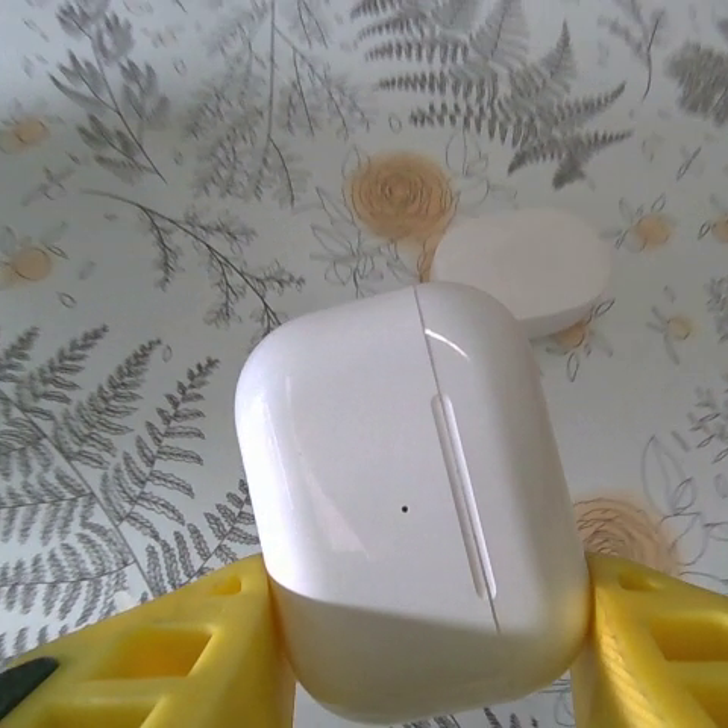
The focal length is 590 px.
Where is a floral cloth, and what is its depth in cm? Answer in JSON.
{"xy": [170, 178], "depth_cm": 21.6}
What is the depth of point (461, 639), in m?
0.07
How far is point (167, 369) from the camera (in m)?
0.19
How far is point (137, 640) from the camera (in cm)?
7.1
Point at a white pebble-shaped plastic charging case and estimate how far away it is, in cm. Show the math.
Location: (426, 567)
Opposite edges: (261, 541), (562, 468)
Size in pixels = √((562 − 261)² + (541 − 468)²) = 310 px
Actual size ≈ 4.2 cm
Distance from the camera = focal length × actual size ÷ size in pixels = 590 × 4.2 ÷ 310 = 8.0 cm
